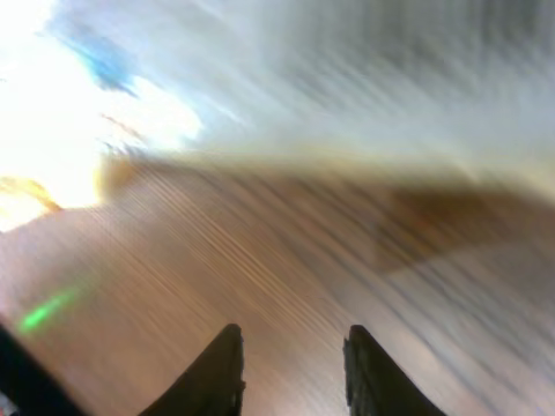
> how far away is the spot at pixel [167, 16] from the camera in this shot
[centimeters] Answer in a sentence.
The spot at pixel [167, 16] lies at roughly 10.3cm from the camera.
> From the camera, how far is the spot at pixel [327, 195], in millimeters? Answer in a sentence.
From the lens, the spot at pixel [327, 195] is about 101mm away.
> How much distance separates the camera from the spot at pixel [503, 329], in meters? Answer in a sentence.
From where the picture was taken, the spot at pixel [503, 329] is about 0.091m away.
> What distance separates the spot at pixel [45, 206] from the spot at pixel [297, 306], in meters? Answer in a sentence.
The spot at pixel [45, 206] and the spot at pixel [297, 306] are 0.134m apart.
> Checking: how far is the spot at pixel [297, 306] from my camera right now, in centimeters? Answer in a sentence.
The camera sees the spot at pixel [297, 306] at a depth of 12.6cm.
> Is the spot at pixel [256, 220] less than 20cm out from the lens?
Yes
